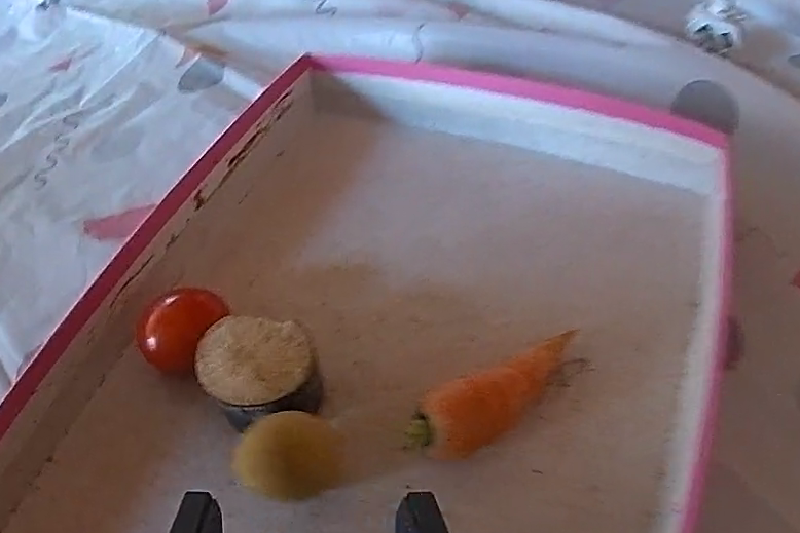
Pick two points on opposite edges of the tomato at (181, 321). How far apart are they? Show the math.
Actual size: about 3.0 cm
Edges: (153, 366), (202, 288)
Apparent size = sqrt((202 - 153)^2 + (366 - 288)^2) = 92 px
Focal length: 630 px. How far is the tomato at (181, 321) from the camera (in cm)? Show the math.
Distance = focal length * actual size / apparent size = 630 * 3.0 / 92 = 20.5 cm
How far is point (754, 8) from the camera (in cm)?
28.9
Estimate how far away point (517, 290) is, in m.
0.20
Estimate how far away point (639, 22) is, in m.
0.30
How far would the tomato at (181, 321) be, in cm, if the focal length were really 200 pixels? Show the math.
Distance = focal length * actual size / apparent size = 200 * 3.0 / 92 = 6.5 cm
